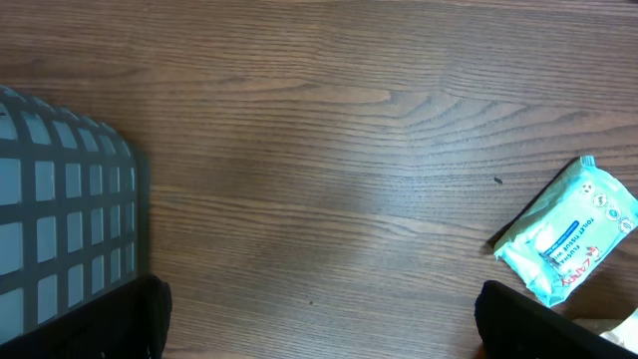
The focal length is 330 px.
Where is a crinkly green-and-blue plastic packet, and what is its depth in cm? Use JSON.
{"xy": [579, 219], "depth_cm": 28.2}
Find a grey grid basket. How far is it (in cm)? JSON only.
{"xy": [70, 185], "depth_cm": 21.4}
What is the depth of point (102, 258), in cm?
24.9
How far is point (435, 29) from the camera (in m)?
0.313
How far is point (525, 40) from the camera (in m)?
0.307
